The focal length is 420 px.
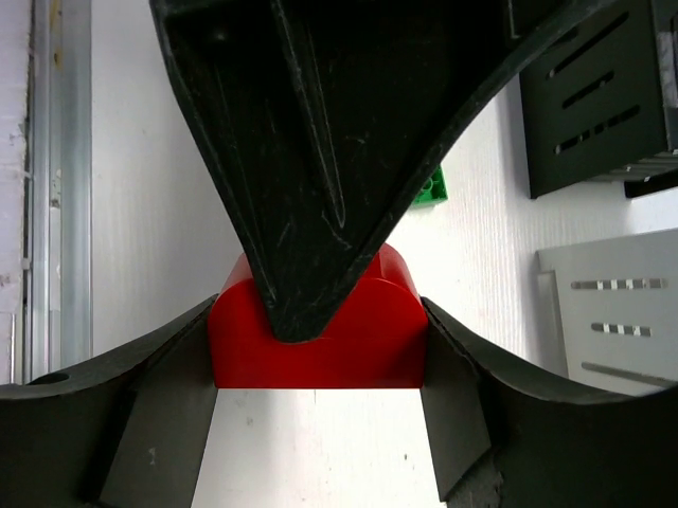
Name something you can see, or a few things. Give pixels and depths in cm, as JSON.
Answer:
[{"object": "red brick", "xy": [318, 355], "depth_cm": 12.1}]

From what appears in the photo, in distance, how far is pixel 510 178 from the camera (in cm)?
36.3

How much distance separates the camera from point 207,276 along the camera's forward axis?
310 millimetres

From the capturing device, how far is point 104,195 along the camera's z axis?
0.992 ft

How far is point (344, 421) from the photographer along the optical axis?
318 millimetres

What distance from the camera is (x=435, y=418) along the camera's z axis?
0.382ft

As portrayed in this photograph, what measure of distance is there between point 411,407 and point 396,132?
0.285 meters

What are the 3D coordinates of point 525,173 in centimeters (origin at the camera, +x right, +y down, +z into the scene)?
(16.5, -7.7, 36.6)

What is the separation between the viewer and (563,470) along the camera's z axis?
0.057 metres

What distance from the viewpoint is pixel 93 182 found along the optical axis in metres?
0.302

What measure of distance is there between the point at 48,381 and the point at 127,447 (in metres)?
0.019

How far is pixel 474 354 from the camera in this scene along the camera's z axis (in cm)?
9.4

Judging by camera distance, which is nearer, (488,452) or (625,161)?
(488,452)

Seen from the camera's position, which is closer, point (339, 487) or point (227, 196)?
point (227, 196)

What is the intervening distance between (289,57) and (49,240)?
0.296m

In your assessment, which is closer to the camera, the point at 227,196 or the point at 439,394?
the point at 227,196

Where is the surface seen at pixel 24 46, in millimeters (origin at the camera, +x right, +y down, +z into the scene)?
(-226, -154, 295)

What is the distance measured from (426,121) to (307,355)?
0.072 meters
